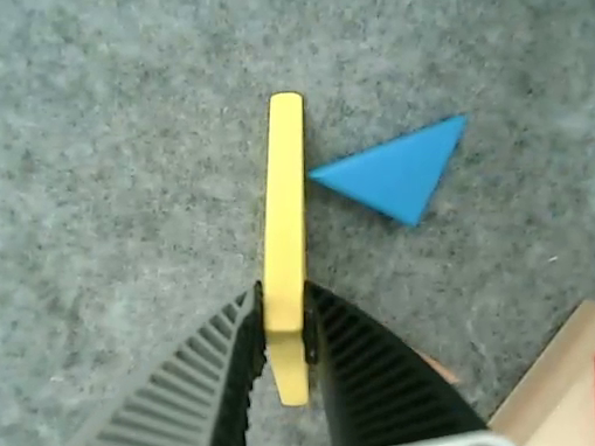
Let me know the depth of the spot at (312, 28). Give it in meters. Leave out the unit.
0.127
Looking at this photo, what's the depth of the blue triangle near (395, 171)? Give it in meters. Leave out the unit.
0.131
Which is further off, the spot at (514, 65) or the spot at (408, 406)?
spot at (514, 65)
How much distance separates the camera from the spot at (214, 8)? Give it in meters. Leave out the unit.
0.125
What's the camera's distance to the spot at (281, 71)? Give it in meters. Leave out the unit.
0.130
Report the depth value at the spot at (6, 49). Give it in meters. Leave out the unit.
0.128
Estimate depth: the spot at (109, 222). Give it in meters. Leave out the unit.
0.140
